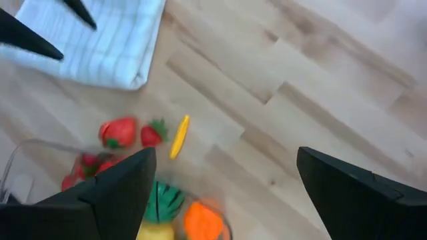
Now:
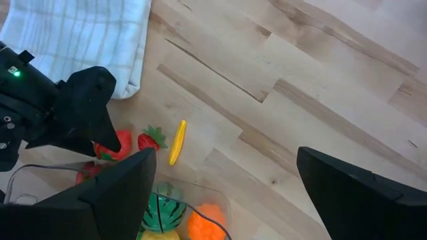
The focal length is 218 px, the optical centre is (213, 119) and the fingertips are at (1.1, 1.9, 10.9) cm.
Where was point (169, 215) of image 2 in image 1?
[167, 205]
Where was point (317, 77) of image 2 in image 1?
[320, 83]
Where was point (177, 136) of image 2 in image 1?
[180, 130]
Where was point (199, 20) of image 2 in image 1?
[210, 21]
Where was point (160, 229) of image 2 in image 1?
[156, 219]
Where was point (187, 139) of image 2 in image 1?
[189, 134]
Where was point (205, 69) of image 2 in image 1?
[212, 68]
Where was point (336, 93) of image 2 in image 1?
[337, 99]
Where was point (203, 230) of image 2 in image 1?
[200, 223]
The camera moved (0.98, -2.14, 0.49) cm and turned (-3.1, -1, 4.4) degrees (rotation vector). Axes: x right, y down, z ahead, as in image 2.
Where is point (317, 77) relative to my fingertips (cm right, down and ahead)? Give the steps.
Match in image 1: (320, 83)
Lens distortion: small
Corrected for the turn = (320, 83) rotated by (3.1, 1, -4.4) degrees = (322, 62)
Shift in y = 62 - 77 = -15 px
Pixels from centre = 62 - 119 = -57 px
Depth = (focal length × move down - pixels from centre × move ahead) / shift = (218 × (-2.14) - (-57) × 0.49) / (-15) = (-466.52 - (-27.93)) / (-15) = -438.59 / (-15) = 29.2 cm
Right of the camera = (x - centre x) × depth / focal length = (317 - 213) × 29.2 / 218 = 13.9 cm
Down from the camera = (y - centre y) × depth / focal length = (77 - 119) × 29.2 / 218 = -5.6 cm
From the fingertips = (right, down, depth) - fingertips = (13.9, -5.6, 29.2) - (1.1, 1.9, 10.9) = (12.8, -7.5, 18.3) cm
Is that point where the fingertips would close? no
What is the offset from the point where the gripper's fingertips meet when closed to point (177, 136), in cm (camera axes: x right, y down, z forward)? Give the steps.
Match in image 1: (180, 130)
Lens distortion: small
Corrected for the turn = (180, 130) rotated by (3.1, 1, -4.4) degrees = (184, 121)
Shift in y = 121 - 136 = -15 px
Pixels from centre = 121 - 119 = 2 px
Depth = (focal length × move down - pixels from centre × move ahead) / shift = (218 × (-2.14) - 2 × 0.49) / (-15) = (-466.52 - 0.98) / (-15) = -467.5 / (-15) = 31.2 cm
Right of the camera ≈ -5.0 cm
Down from the camera ≈ 2.5 cm
From the fingertips = (right, down, depth) - fingertips = (-5.0, 2.5, 31.2) - (1.1, 1.9, 10.9) = (-6.1, 0.6, 20.3) cm
Is that point where the fingertips would close? no
